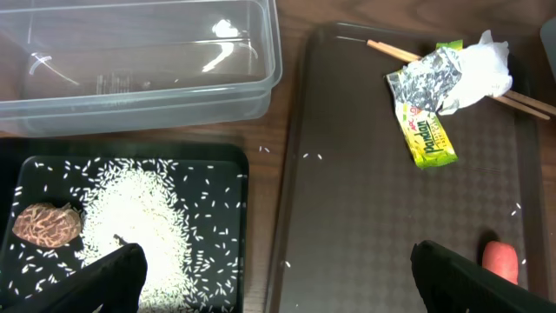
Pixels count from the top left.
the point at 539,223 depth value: 329 mm
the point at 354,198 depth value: 326 mm
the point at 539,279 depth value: 312 mm
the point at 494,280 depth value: 66 mm
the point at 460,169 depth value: 341 mm
